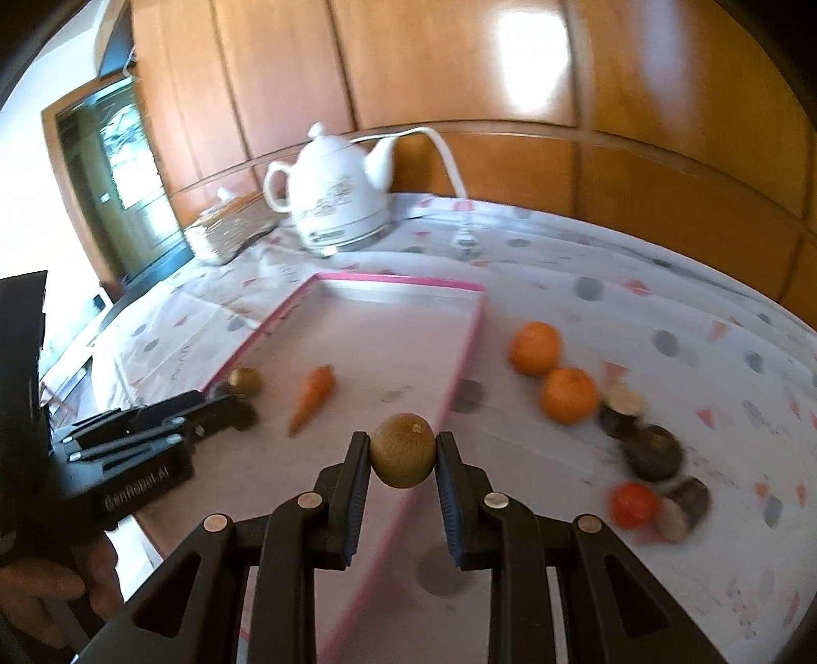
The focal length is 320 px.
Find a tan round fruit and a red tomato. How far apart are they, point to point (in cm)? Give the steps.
Tan round fruit: at (404, 448), depth ≈ 10.7 cm
Red tomato: at (633, 505), depth ≈ 12.5 cm
Offset in the image plane ≈ 13.9 cm
Depth offset = 12.5 − 10.7 = 1.8 cm
Distance = √(offset in the image plane² + depth offset²) = √(13.9² + 1.8²) = 14.0 cm
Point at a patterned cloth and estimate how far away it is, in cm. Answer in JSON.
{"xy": [631, 319], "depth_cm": 24.9}
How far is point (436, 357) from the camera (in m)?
0.247
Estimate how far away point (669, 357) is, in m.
0.213
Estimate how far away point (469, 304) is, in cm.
27.1
